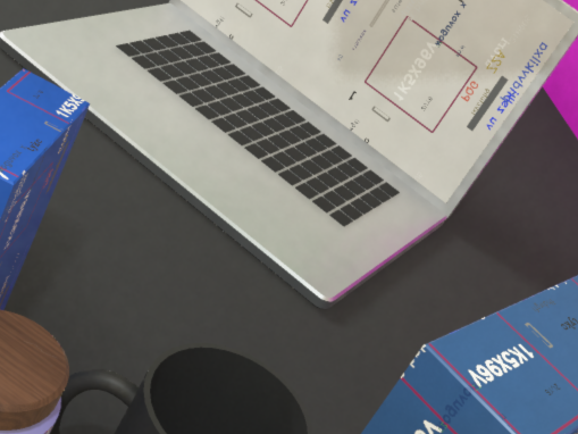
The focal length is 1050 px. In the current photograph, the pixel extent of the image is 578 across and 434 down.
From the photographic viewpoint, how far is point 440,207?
38.35 inches

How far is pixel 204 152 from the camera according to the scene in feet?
2.85

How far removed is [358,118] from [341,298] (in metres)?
0.25

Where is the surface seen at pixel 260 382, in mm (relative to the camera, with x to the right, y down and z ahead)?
(-14, 85, 542)

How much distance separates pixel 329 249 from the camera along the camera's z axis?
0.84m

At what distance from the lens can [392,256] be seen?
2.865 feet

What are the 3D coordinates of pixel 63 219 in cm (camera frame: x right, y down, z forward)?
(-15.5, 0.2, 73.9)

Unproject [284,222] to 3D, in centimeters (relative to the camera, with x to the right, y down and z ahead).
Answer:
(-0.4, 0.4, 83.9)

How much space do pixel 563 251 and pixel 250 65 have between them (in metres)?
0.36

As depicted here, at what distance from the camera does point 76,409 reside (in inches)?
23.99

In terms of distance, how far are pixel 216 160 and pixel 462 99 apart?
0.792 ft

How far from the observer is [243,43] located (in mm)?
1036

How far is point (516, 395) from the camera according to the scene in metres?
0.40

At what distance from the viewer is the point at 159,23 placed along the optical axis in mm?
1017

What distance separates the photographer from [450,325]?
33.49 inches
